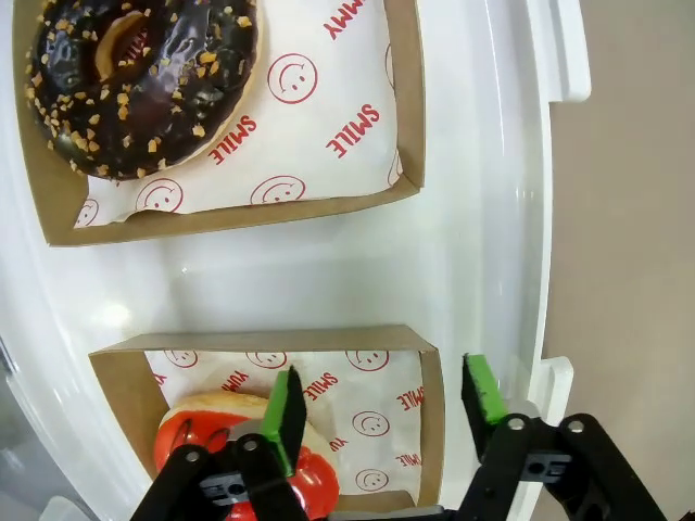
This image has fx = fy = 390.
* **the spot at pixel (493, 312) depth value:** 15.3 centimetres.
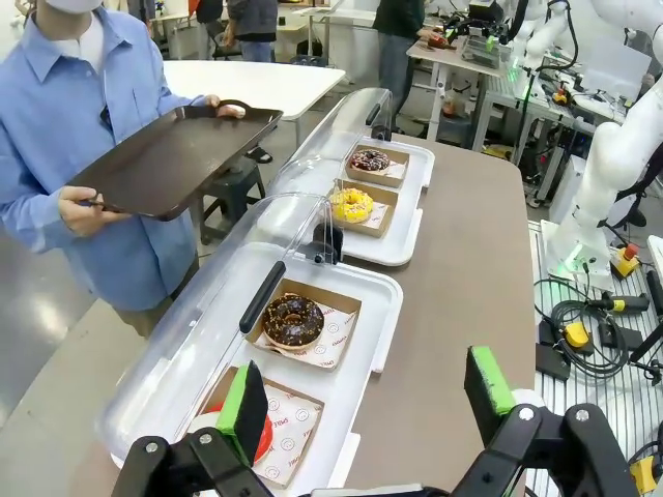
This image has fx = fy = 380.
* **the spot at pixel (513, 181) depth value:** 92.5 centimetres.
